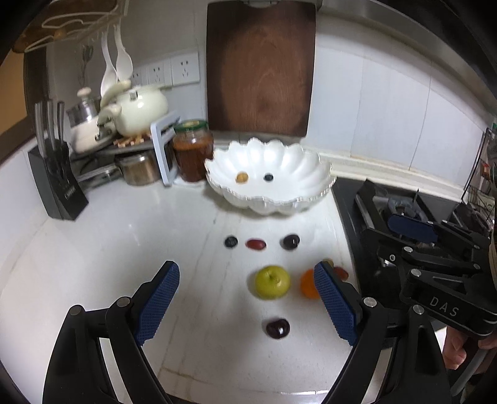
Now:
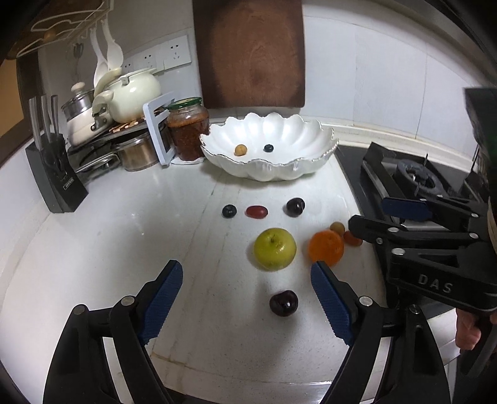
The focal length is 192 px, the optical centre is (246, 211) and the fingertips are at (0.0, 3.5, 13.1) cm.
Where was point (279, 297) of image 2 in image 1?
[275, 324]
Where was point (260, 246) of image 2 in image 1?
[260, 281]
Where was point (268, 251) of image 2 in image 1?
[266, 285]
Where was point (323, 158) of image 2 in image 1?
[320, 198]
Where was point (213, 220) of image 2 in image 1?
[215, 250]
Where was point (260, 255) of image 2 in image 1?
[259, 288]
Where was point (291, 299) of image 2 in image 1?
[284, 325]
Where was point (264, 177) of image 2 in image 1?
[264, 211]
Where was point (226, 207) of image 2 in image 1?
[228, 238]
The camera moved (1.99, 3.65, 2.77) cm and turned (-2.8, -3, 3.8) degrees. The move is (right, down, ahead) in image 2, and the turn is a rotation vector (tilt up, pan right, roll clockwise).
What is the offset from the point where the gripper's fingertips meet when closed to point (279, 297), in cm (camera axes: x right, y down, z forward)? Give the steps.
Same point in image 1: (275, 324)
Lens distortion: too large to triangulate
Depth ≈ 17.5 cm
Right of the camera ≈ 3.3 cm
Down from the camera ≈ 8.6 cm
From the fingertips = (right, down, depth) - fingertips = (3.3, 8.6, 17.5) - (0.0, 3.5, 13.1) = (3.3, 5.1, 4.4) cm
Between the fingers? no
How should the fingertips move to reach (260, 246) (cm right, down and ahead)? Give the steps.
Same point in image 1: (260, 281)
Lens distortion: too large to triangulate
Depth ≈ 20.4 cm
Right of the camera = (x - centre x) × depth / focal length = (260 - 246) × 20.4 / 192 = 1.5 cm
Down from the camera = (y - centre y) × depth / focal length = (246 - 211) × 20.4 / 192 = 3.7 cm
From the fingertips = (right, down, depth) - fingertips = (1.5, 3.7, 20.4) - (0.0, 3.5, 13.1) = (1.5, 0.2, 7.3) cm
Between the fingers? no
